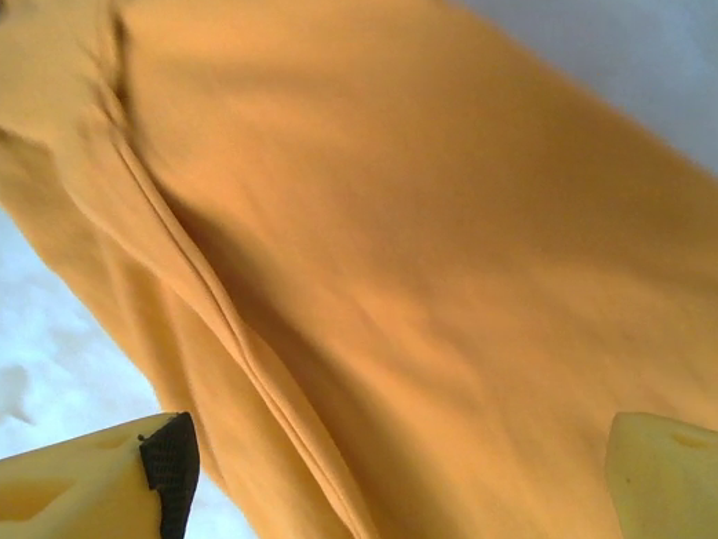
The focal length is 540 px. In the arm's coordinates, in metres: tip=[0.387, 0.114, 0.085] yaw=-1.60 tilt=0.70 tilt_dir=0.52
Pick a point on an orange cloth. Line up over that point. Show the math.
Orange cloth: at (372, 244)
Where the gripper would land: (501, 384)
Error right in the picture ≈ -0.041 m
Error up in the picture ≈ 0.043 m
Picture right, in the arm's axes = (cos(yaw), sin(yaw)) = (cos(-1.60), sin(-1.60)) = (-0.029, -1.000)
Picture up, in the arm's axes = (-sin(yaw), cos(yaw)) = (1.000, -0.029)
Move = error right · picture right + error up · picture up = -0.041 · (-0.029, -1.000) + 0.043 · (1.000, -0.029) = (0.044, 0.040) m
Goal = tip + move = (0.387, 0.114) + (0.044, 0.040) = (0.431, 0.154) m
Length of the move = √(0.044² + 0.040²) = 0.059 m
Lined up before moving (within 0.02 m)? 0.059 ≥ 0.02, so no
